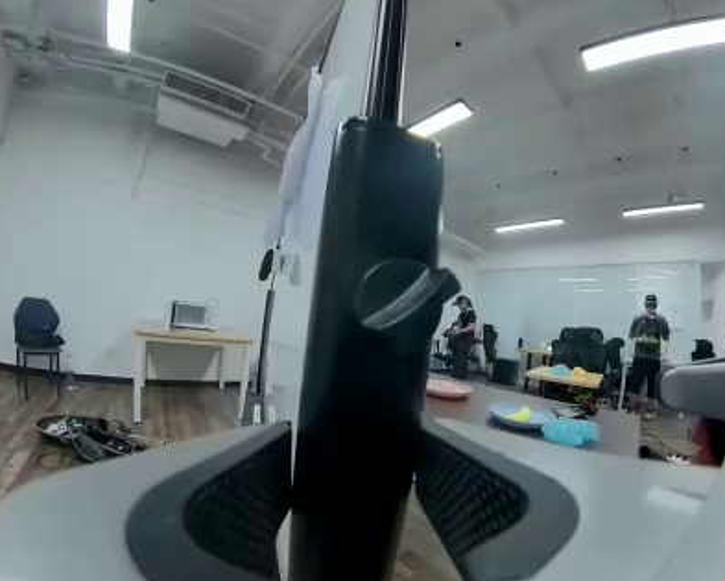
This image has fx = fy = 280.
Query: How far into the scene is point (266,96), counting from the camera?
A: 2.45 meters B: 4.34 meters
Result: A
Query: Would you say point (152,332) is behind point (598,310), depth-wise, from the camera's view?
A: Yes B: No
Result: B
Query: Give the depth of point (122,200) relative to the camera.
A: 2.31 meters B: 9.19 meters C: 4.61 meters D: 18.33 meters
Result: A
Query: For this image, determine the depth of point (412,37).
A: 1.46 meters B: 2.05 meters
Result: B
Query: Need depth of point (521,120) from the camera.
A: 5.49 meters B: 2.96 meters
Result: B
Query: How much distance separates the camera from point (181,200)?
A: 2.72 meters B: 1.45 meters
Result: A
